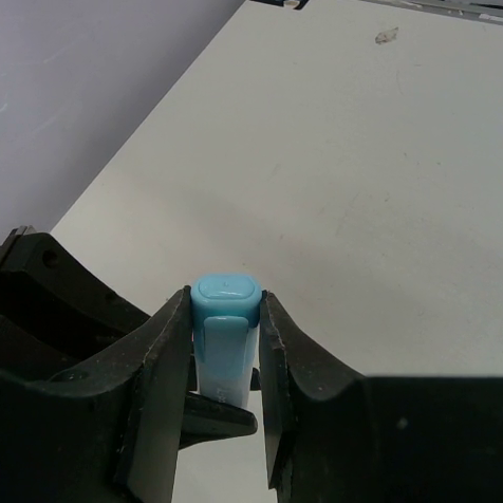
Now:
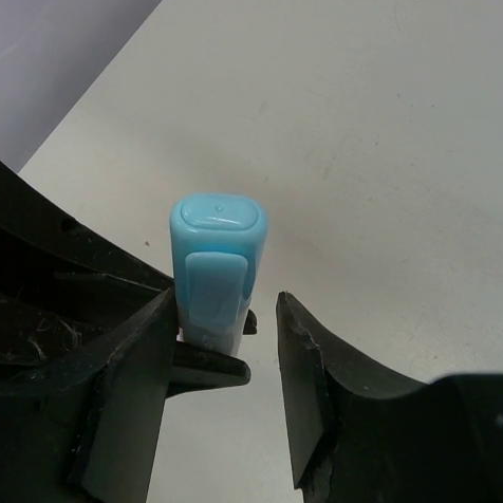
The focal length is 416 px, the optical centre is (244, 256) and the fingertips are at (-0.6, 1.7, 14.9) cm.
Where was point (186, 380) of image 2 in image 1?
[203, 430]
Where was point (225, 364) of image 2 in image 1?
[236, 414]
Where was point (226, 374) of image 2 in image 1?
[237, 424]
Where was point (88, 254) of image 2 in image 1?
[126, 321]
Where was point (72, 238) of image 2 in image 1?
[113, 307]
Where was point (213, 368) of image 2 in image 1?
[227, 418]
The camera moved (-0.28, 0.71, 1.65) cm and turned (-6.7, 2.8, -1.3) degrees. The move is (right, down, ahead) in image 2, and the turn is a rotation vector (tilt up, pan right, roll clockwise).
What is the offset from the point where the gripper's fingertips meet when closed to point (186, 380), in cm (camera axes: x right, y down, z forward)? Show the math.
Same point in image 1: (203, 430)
Lens distortion: small
Corrected for the turn = (203, 430) rotated by (6.7, -2.8, 1.3) degrees = (181, 375)
Parallax in x = 181 - 186 = -5 px, too small to triangulate
Depth ≈ 15.6 cm
Right of the camera = (x - centre x) × depth / focal length = (186 - 244) × 15.6 / 416 = -2.2 cm
Down from the camera = (y - centre y) × depth / focal length = (380 - 256) × 15.6 / 416 = 4.6 cm
Offset = (right, down, depth) - fingertips = (-2.2, 4.6, 15.6) - (-0.6, 1.7, 14.9) = (-1.6, 2.9, 0.7) cm
Would closing now pinch that exact spot? no
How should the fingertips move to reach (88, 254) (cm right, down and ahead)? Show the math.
Same point in image 1: (126, 321)
Lens distortion: too large to triangulate
Depth ≈ 14.5 cm
Right of the camera = (x - centre x) × depth / focal length = (88 - 244) × 14.5 / 416 = -5.4 cm
Down from the camera = (y - centre y) × depth / focal length = (254 - 256) × 14.5 / 416 = -0.1 cm
Offset = (right, down, depth) - fingertips = (-5.4, -0.1, 14.5) - (-0.6, 1.7, 14.9) = (-4.8, -1.8, -0.4) cm
Would closing now pinch that exact spot? maybe
